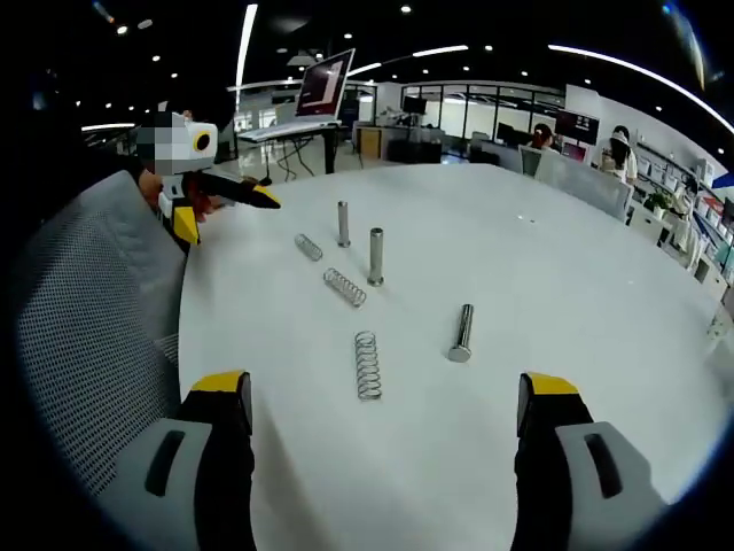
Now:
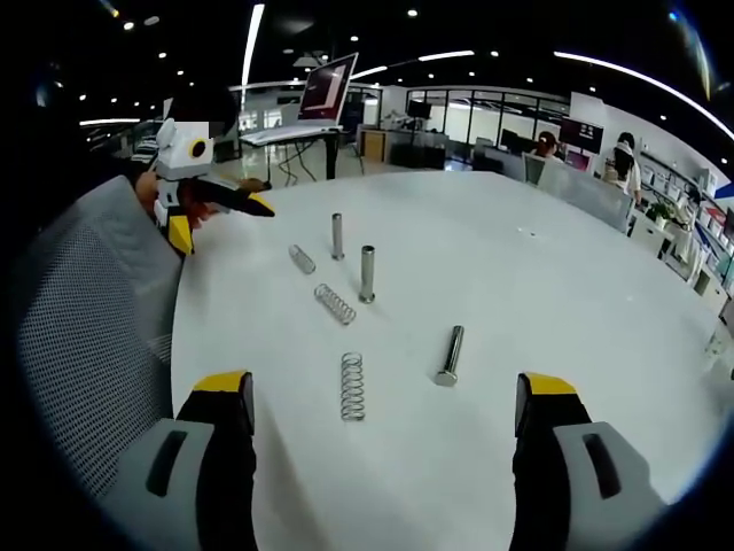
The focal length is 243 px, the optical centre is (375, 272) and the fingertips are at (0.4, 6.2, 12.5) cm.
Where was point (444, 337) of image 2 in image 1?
[454, 316]
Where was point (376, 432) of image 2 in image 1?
[386, 416]
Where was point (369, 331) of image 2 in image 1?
[380, 312]
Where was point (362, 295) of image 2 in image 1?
[371, 279]
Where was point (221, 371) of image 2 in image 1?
[220, 371]
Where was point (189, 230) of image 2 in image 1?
[195, 220]
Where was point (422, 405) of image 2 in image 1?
[435, 383]
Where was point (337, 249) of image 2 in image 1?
[343, 237]
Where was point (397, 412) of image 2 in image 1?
[413, 389]
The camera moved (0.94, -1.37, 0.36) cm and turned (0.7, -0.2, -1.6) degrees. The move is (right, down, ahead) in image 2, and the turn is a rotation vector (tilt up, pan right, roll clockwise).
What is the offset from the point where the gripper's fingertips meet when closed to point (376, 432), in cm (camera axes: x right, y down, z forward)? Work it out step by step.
In image 1: (386, 416)
Lens distortion: too large to triangulate
Estimated depth ≈ 13.4 cm
Right of the camera ≈ 0.1 cm
Down from the camera ≈ 10.4 cm
From the fingertips = (right, down, depth) - fingertips = (0.1, 10.4, 13.4) - (0.4, 6.2, 12.5) = (-0.3, 4.2, 0.9) cm
Would the fingertips close on that exact spot? no
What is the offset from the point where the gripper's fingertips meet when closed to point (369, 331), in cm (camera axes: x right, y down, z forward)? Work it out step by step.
In image 1: (380, 312)
Lens distortion: small
Corrected for the turn = (380, 312) rotated by (-0.7, 0.2, 1.6) degrees = (380, 315)
Disparity in y = 315 - 331 = -16 px
Pixels from centre = 315 - 272 = 43 px
Depth = (focal length × move down - pixels from centre × move ahead) / disparity = (243 × (-1.37) - 43 × 0.36) / (-16) = (-332.91 - 15.48) / (-16) = -348.39 / (-16) = 21.8 cm
Right of the camera = (x - centre x) × depth / focal length = (369 - 375) × 21.8 / 243 = -0.5 cm
Down from the camera = (y - centre y) × depth / focal length = (331 - 272) × 21.8 / 243 = 5.3 cm
From the fingertips = (right, down, depth) - fingertips = (-0.5, 5.3, 21.8) - (0.4, 6.2, 12.5) = (-0.9, -0.9, 9.3) cm
Would the fingertips close on that exact spot? no
